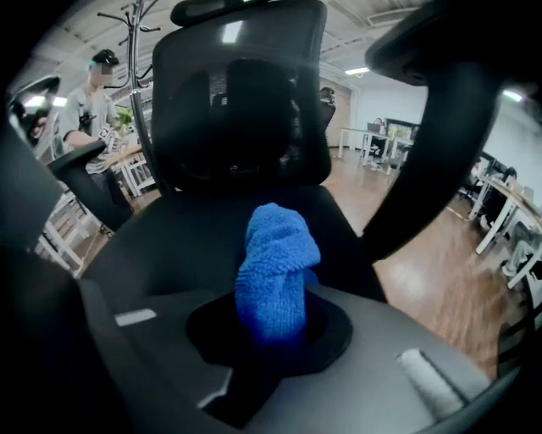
> Quick one: how much further out is the surface at <212, 106> than the surface at <266, 331>? Don't use digits.
fifteen centimetres
> Quick one: how much further out is the seat at <169, 247> than the cloth at <275, 271>? Don't use digits.
thirteen centimetres
> Quick one: how much further out is the surface at <371, 203> than the surface at <185, 147>? Don't use digits.
one hundred one centimetres
> Quick one: how much further out is the surface at <373, 194> than the surface at <208, 123>? Don't use digits.
one hundred eighteen centimetres
> What's the depth to the surface at <289, 123>? Don't use digits.
twenty-four centimetres
> If you stretched a string from the seat at <169, 247> straight to the cloth at <275, 271>, how long would it be? Don't use digits.
twenty-three centimetres
> What distance is there between the surface at <373, 194> and the surface at <266, 331>? Don't use digits.
one hundred ninety-two centimetres
